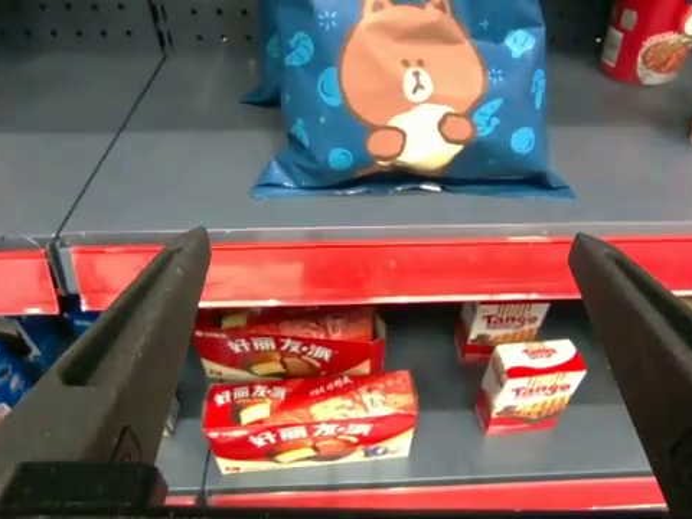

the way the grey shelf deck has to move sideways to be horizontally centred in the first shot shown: left.
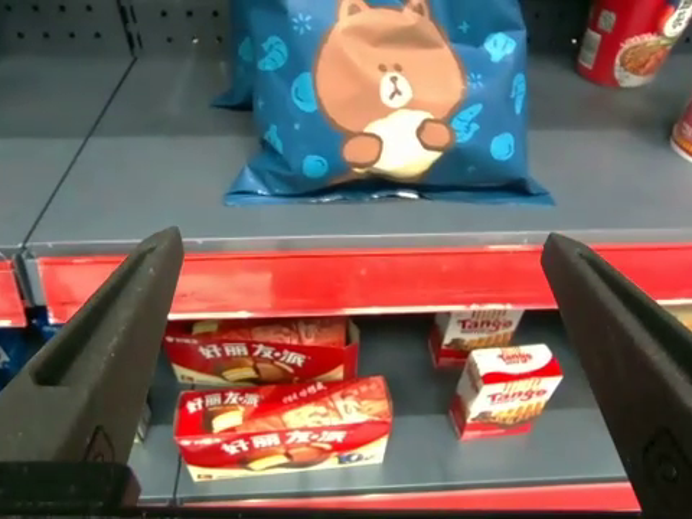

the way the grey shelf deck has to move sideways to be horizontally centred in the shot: right.
